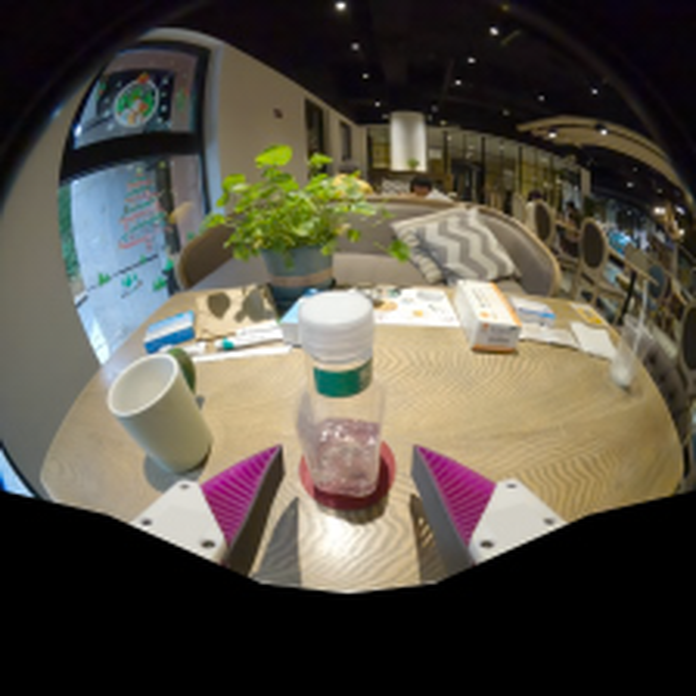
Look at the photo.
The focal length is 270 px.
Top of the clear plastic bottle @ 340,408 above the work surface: 0.166 metres.
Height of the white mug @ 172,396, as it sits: 0.097 metres.
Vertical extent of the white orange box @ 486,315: 0.050 metres.
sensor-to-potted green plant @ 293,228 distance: 0.390 metres.
